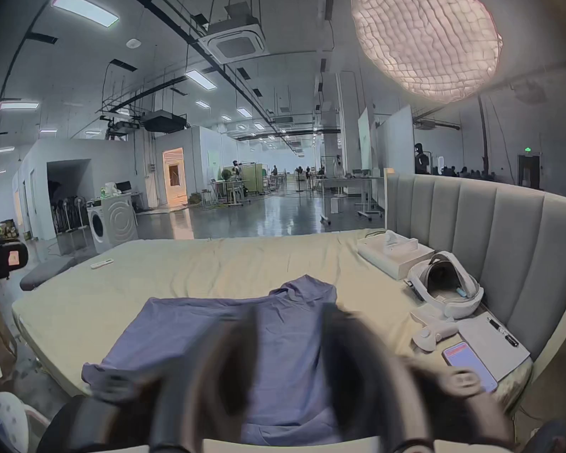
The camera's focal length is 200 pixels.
Query: Compute the norm of the vector from point (355, 139) to point (115, 236).
[A] 1.38 meters [B] 6.03 meters [C] 2.25 meters [D] 3.68 meters
Result: B
Query: Based on this photo, what's the distance between point (268, 336) and point (270, 224)?
[A] 1.62 meters [B] 3.19 meters [C] 2.27 meters [D] 4.47 meters
Result: B
Query: If I'm looking through this camera, how far away is point (270, 224)?
[A] 19.97 meters [B] 6.39 meters [C] 3.62 meters [D] 11.30 meters
Result: C
Query: Find out if point (268, 336) is farther than 0.3 meters from the camera
[A] No [B] Yes
Result: B
Query: In the actual world, point (170, 74) is how far from point (221, 159)?
[A] 3.58 meters [B] 7.70 meters
Result: A
Query: How far away does point (115, 236) sit from the point where this was shot?
[A] 0.34 meters [B] 0.63 meters [C] 1.18 meters [D] 2.20 meters
Result: D
